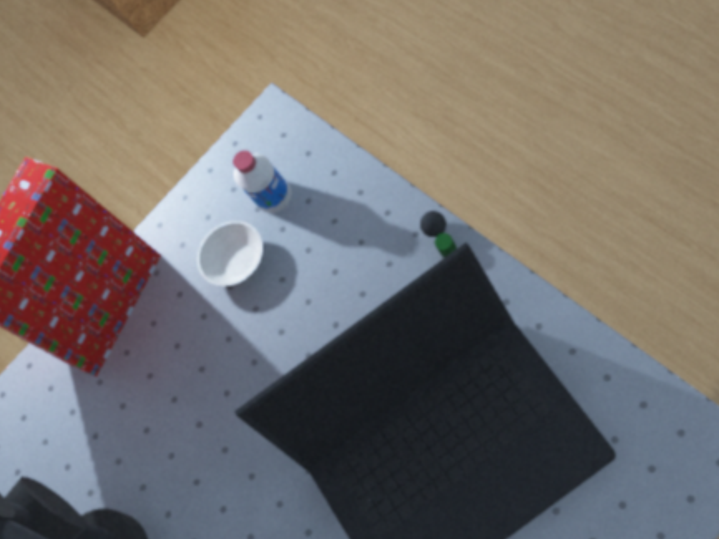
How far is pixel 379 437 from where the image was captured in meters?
1.373

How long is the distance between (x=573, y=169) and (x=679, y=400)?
1.071 m

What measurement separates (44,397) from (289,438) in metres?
0.449

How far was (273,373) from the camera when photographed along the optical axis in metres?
1.468

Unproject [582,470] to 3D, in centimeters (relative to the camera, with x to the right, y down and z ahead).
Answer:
(26.6, 24.0, 128.0)

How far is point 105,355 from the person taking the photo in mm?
1553

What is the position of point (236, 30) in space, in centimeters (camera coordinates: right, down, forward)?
(-31.0, -60.4, 272.1)

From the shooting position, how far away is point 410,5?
2.586m

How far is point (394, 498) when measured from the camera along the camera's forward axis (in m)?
1.337

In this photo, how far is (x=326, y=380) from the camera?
1.263 meters

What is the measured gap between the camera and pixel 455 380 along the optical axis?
4.499ft

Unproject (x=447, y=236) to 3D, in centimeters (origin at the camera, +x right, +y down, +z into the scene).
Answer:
(11.8, -4.5, 143.7)

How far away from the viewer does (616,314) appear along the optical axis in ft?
7.015

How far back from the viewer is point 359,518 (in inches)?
52.83

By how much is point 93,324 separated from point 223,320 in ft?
0.582

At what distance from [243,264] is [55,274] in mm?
264
